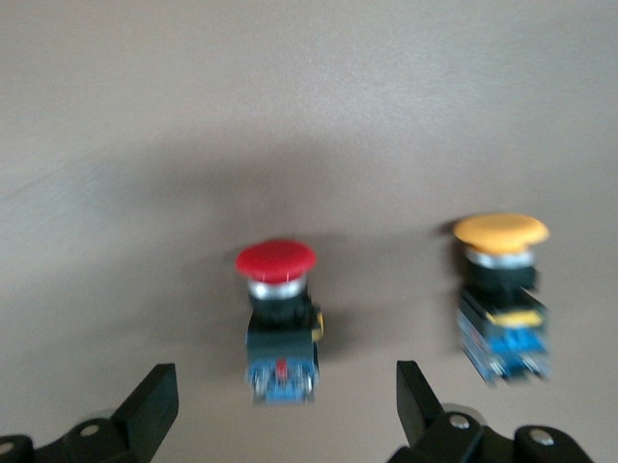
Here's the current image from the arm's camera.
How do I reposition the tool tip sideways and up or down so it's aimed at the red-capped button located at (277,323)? 0.6 centimeters left, 1.2 centimeters up
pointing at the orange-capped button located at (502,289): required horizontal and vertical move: 10.1 centimeters right, 3.1 centimeters up
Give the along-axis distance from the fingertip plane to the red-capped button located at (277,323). ~2.3 centimeters
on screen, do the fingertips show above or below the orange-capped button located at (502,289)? below
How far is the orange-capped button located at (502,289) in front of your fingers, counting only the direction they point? ~1.5 centimeters
